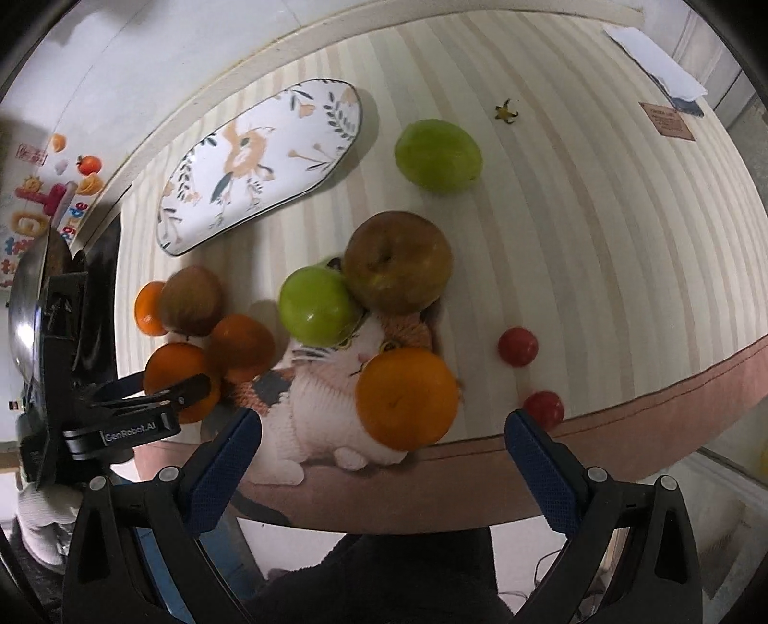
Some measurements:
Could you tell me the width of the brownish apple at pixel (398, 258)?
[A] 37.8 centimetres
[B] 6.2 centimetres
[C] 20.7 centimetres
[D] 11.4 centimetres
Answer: B
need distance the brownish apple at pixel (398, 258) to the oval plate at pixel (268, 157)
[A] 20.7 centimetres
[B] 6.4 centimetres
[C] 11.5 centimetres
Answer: A
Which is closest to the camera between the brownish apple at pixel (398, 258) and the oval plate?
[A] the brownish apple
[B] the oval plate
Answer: A
